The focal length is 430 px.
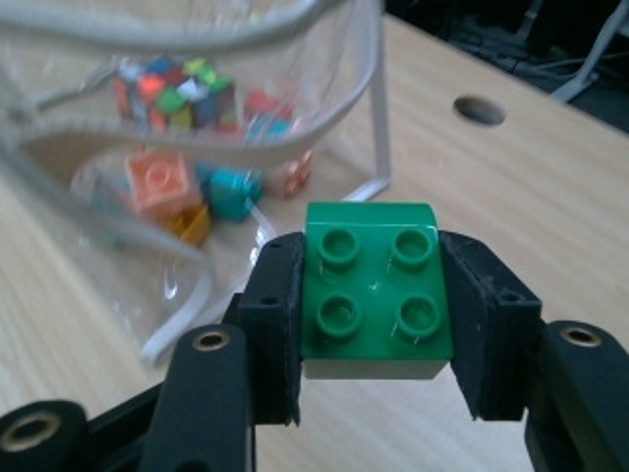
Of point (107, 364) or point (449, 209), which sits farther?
point (449, 209)

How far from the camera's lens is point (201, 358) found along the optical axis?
0.209 ft

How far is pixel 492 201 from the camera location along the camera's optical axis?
0.32m

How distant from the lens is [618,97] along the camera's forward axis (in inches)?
66.70

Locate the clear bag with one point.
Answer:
(213, 124)

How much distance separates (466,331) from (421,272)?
0.057 feet

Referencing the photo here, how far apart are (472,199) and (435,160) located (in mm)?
48

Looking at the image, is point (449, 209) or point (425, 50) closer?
point (449, 209)

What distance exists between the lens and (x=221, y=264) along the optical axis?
10.38 inches

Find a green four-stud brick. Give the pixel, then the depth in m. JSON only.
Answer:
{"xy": [374, 288], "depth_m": 0.090}

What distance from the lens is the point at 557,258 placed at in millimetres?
288

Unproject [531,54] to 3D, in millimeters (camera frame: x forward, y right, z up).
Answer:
(1876, 981, 822)

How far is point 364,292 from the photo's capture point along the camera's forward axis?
3.51 inches

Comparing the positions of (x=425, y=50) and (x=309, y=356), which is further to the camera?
(x=425, y=50)

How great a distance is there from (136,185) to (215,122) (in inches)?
3.12

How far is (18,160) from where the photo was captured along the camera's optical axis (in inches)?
4.18

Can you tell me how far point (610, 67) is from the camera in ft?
5.76

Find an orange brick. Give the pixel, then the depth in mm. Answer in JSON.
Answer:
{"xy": [158, 181], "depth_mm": 242}

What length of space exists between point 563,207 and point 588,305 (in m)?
0.09

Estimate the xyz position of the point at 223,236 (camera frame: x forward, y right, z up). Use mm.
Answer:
(277, -58, -1)
